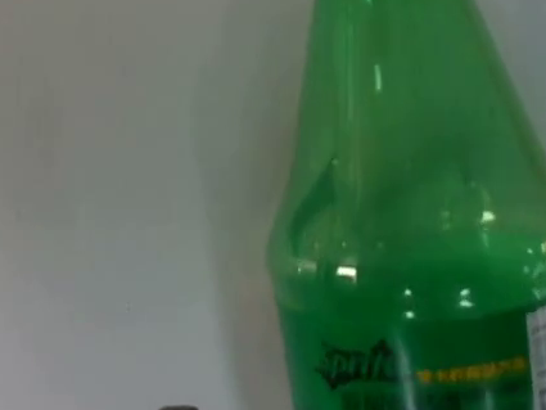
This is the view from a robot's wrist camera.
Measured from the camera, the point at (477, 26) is 18.0 cm away.
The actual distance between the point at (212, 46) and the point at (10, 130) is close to 4.9 cm.
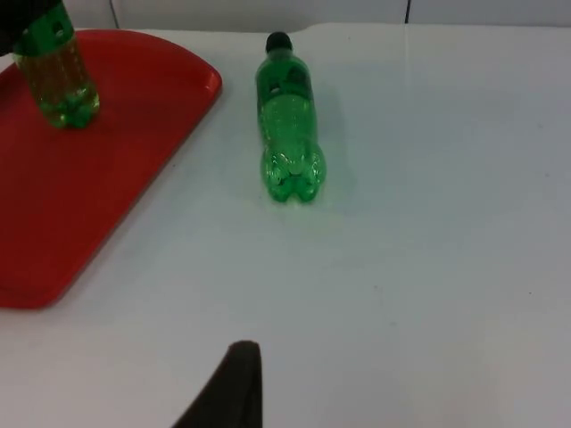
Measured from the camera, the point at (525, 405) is 38.0 cm away.
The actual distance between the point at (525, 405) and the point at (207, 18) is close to 60.6 cm.
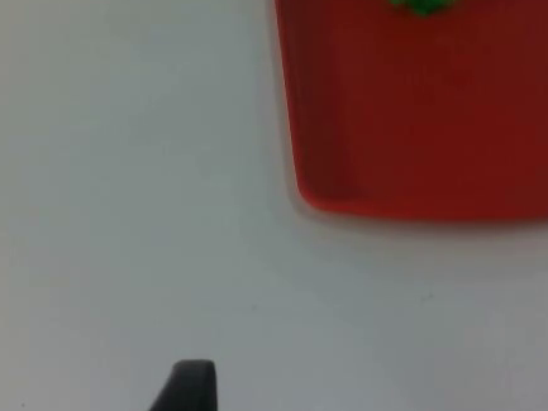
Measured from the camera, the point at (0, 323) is 45.2 cm away.
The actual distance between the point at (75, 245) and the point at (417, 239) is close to 21.4 cm.
